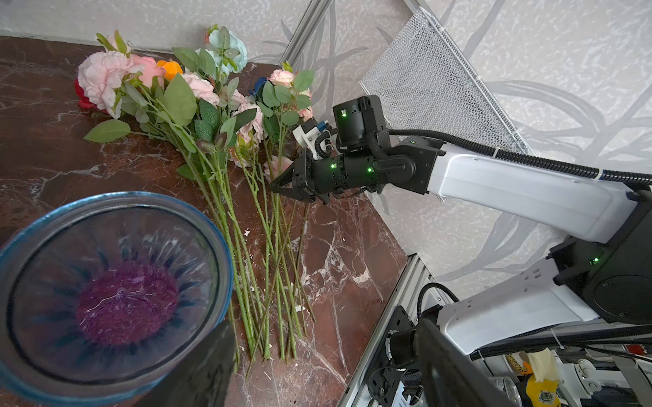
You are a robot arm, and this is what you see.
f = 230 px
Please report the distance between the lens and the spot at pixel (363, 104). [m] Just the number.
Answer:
0.331
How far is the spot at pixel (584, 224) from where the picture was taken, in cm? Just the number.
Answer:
24.1
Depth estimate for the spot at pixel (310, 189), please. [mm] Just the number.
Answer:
371
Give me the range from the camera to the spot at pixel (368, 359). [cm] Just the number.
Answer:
44.4
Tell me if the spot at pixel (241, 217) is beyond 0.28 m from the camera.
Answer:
Yes
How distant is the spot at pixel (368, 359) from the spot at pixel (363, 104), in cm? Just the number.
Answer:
43.4
